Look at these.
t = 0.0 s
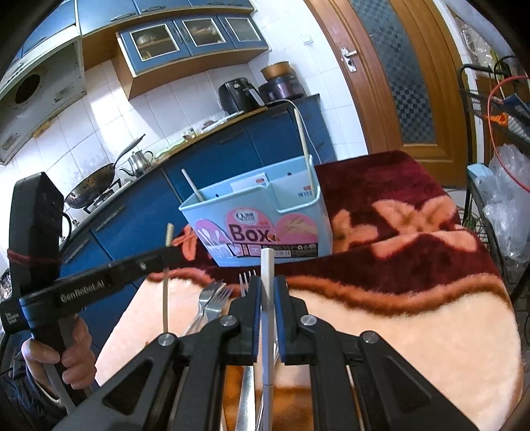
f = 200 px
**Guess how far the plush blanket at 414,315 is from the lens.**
5 inches

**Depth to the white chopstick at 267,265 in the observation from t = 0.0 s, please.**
5 inches

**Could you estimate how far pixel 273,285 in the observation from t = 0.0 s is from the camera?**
5 inches

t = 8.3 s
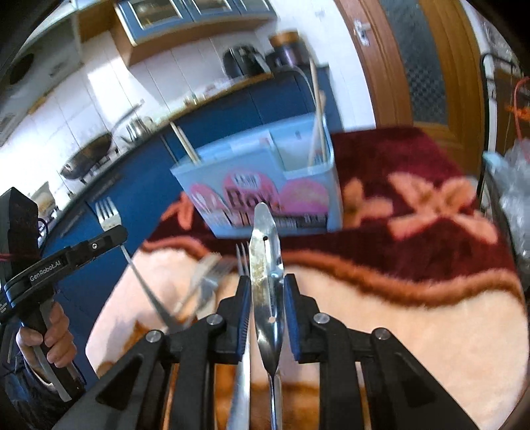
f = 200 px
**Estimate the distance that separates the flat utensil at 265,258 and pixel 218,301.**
4 inches

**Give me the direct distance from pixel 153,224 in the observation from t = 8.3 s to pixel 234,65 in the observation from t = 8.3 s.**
41 inches

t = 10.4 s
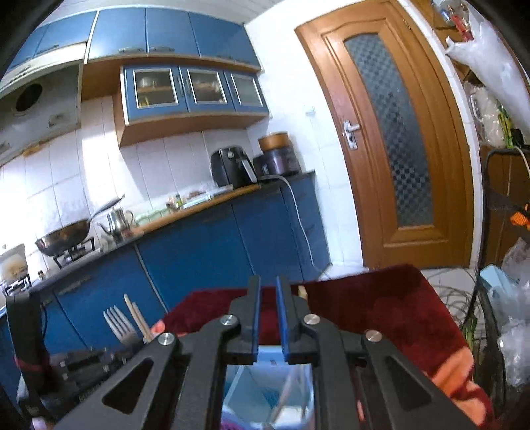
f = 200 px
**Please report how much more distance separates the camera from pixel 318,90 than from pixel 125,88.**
18 inches

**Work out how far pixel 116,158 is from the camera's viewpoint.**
37 inches

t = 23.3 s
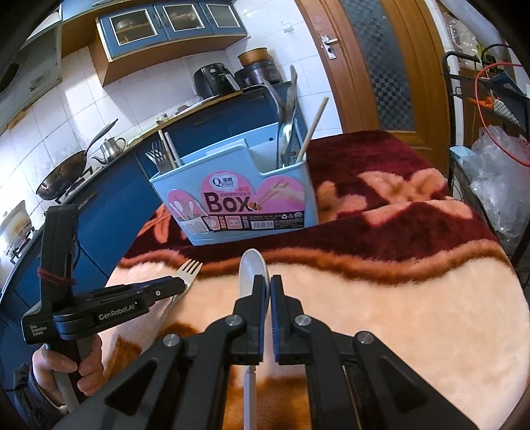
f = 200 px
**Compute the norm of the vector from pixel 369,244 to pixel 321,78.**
58 inches

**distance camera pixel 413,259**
6 inches

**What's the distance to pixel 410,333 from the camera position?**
4 inches

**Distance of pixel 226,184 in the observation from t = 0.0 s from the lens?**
12 inches

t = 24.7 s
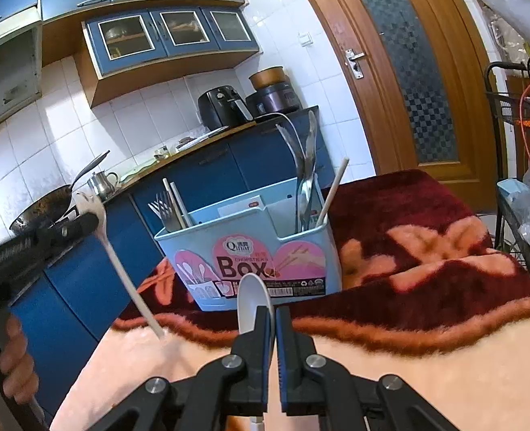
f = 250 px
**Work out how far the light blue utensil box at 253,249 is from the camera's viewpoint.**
9 inches

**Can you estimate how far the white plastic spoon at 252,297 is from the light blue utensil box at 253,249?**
4 inches

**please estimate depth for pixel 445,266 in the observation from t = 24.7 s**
8 inches

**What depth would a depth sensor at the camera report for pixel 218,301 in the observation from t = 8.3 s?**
8 inches

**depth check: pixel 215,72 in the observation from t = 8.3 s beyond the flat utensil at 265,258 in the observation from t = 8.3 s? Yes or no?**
yes

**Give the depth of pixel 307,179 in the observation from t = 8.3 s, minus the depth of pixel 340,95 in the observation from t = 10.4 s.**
-32 inches

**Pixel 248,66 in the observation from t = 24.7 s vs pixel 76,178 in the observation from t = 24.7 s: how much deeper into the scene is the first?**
34 inches

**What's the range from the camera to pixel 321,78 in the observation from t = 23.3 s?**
44 inches

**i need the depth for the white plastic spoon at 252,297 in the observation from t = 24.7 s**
6 inches

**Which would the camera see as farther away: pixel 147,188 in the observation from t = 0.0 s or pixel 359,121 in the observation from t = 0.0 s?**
pixel 359,121 in the observation from t = 0.0 s

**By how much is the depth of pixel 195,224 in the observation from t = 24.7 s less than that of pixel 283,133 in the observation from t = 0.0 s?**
32 inches

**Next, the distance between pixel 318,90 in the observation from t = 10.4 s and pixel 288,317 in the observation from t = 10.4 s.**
59 inches

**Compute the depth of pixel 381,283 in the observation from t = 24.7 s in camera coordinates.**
9 inches

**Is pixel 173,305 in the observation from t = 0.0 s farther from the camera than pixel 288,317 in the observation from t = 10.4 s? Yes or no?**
yes

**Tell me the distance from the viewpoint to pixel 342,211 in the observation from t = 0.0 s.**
12 inches

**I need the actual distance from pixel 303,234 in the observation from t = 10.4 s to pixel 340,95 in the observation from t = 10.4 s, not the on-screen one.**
38 inches

